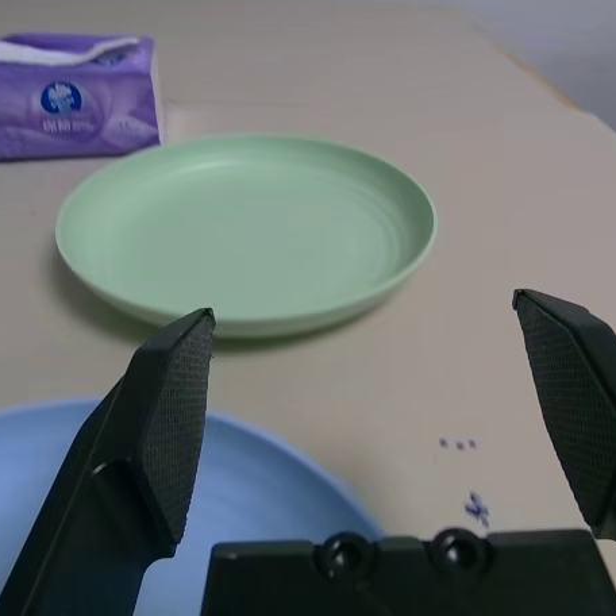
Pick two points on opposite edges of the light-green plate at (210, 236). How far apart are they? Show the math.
Real size ≈ 19.4 cm
Edge pixels: (56, 236), (434, 236)
Apparent size = 434 - 56 = 378 px
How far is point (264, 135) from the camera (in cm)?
36.6
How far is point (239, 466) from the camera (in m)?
0.185
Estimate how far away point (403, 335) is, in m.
0.259
